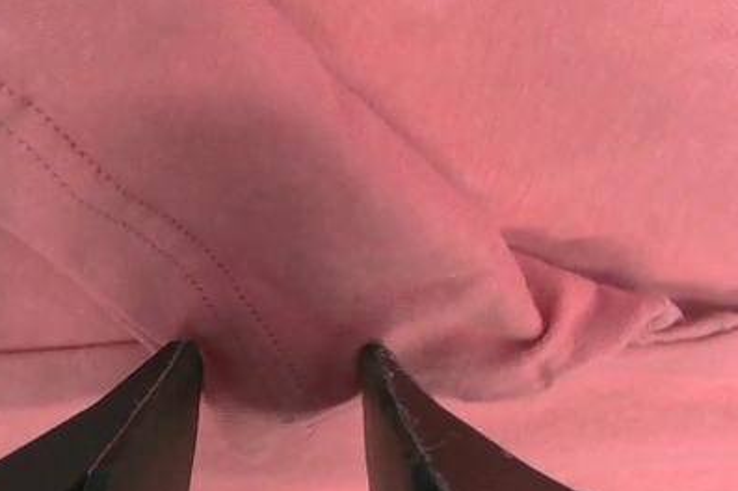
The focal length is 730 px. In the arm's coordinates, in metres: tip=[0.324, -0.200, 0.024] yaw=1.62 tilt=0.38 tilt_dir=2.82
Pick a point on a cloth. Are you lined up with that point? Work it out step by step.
Cloth: pixel (502, 84)
Going straight down, the gripper lands at: (278, 358)
Error right in the image ≈ 0.045 m
Error up in the image ≈ 0.053 m
Image right, in the arm's axes = (cos(yaw), sin(yaw)) = (cos(1.62), sin(1.62)) = (-0.049, 0.999)
Image up, in the arm's axes = (-sin(yaw), cos(yaw)) = (-0.999, -0.049)
Move = error right × image right + error up × image up = 0.045 × (-0.049, 0.999) + 0.053 × (-0.999, -0.049) = (-0.055, 0.042) m
New position = tip + move = (0.324, -0.200) + (-0.055, 0.042) = (0.269, -0.158) m
Length of the move = √((-0.055)² + 0.042²) = 0.069 m
Lined up (within 0.02 m)? 0.069 ≥ 0.02, so no
